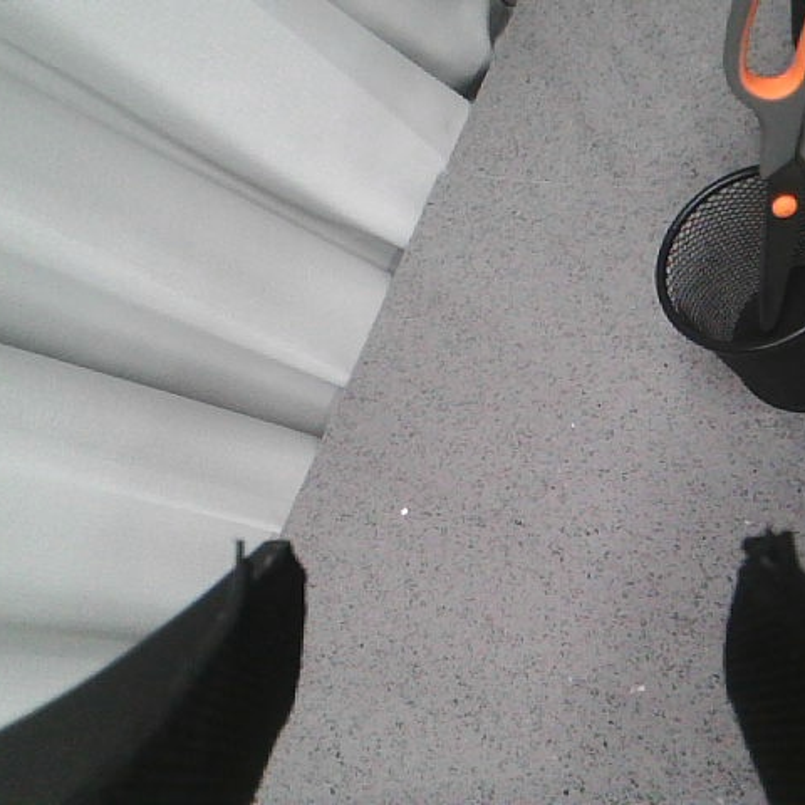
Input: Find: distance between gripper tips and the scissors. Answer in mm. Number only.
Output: 250
